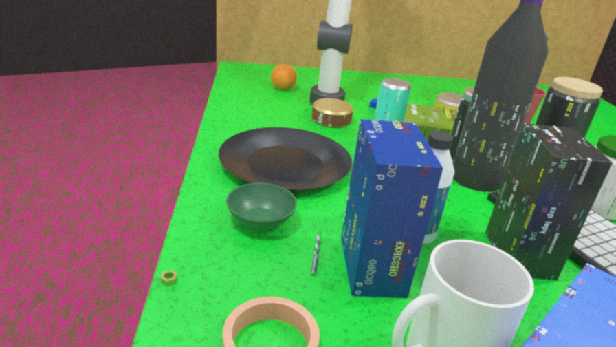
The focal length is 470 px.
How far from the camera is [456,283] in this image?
0.486m

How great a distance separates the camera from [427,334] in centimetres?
43.3

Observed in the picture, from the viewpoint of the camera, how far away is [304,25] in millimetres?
1246

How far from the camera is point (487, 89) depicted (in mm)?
716

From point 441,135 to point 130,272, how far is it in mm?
1479

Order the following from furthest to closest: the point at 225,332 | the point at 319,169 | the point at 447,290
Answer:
the point at 319,169, the point at 225,332, the point at 447,290

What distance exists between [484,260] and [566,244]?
0.176 metres

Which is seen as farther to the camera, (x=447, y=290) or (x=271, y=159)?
(x=271, y=159)

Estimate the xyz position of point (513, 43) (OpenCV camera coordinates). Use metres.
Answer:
(0.296, -0.187, 0.674)

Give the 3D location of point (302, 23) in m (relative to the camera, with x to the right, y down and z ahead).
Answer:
(-0.014, -0.398, 1.244)

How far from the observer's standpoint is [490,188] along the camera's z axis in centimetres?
78.1

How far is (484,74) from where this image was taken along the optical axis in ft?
2.355

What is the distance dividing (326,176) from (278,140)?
5.87 inches

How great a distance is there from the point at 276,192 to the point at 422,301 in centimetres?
31.5

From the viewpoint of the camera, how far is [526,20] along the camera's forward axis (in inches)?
26.37

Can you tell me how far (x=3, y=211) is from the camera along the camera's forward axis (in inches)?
78.14

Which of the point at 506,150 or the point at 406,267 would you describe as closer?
the point at 406,267
